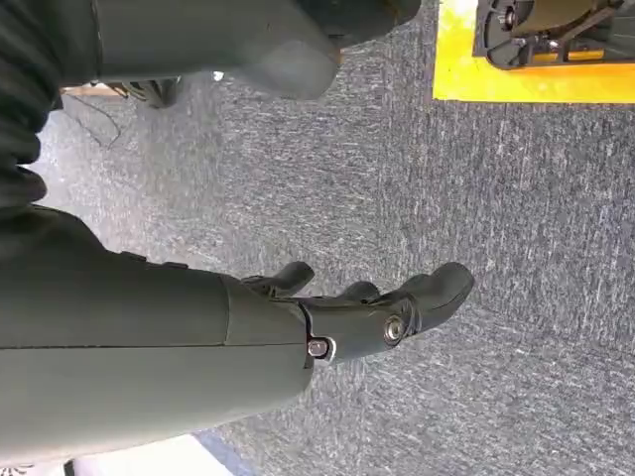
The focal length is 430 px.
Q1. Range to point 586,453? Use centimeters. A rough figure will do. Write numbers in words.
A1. fifty-eight centimetres

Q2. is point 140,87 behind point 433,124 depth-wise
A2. yes

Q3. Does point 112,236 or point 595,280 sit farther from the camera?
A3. point 112,236

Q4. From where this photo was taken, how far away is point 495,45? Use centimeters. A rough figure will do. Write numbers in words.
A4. fifty-six centimetres

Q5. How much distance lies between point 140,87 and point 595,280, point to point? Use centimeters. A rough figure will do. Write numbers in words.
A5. one hundred fifteen centimetres

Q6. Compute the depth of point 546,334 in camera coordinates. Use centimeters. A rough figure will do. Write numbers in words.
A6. fifty-nine centimetres

